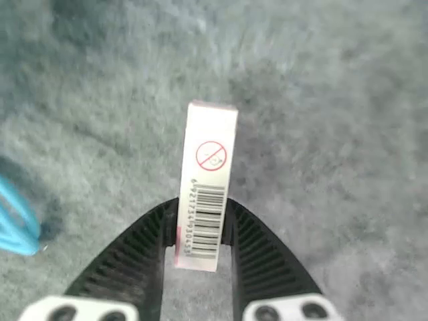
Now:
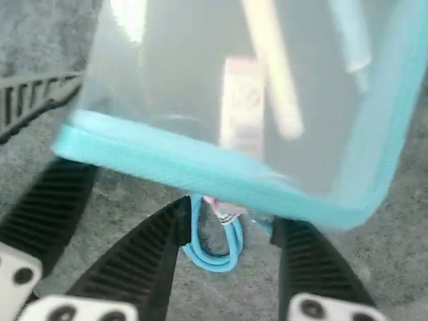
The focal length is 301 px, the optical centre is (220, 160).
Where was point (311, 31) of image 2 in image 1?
out of view
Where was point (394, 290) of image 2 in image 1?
[315, 241]
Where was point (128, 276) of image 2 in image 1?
on the gripper
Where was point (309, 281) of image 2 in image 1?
on the gripper
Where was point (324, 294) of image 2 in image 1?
on the gripper
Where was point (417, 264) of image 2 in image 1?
[339, 196]
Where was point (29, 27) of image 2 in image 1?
out of view
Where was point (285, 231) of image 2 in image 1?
on the gripper
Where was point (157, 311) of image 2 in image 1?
on the gripper
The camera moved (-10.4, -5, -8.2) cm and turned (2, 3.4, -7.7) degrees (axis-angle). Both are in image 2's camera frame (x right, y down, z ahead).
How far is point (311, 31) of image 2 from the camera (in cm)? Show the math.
Same point in image 1: out of view, so can't triangulate
Estimated depth ≈ 14.3 cm
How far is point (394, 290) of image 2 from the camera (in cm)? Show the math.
Same point in image 1: (315, 241)
Lens distortion: small
With the camera's turn undone = (315, 241) rotated by (-2, -3.4, 7.7) degrees = (284, 262)
Parallax in x = 284 − 394 = -110 px
Pixels from centre = 284 − 220 = 64 px
Depth = (focal length × move right − pixels from centre × move ahead) / parallax = (301 × (-10.4) − 64 × (-8.2)) / (-110) = (-3130.4 − (-524.8)) / (-110) = -2605.6 / (-110) = 23.7 cm
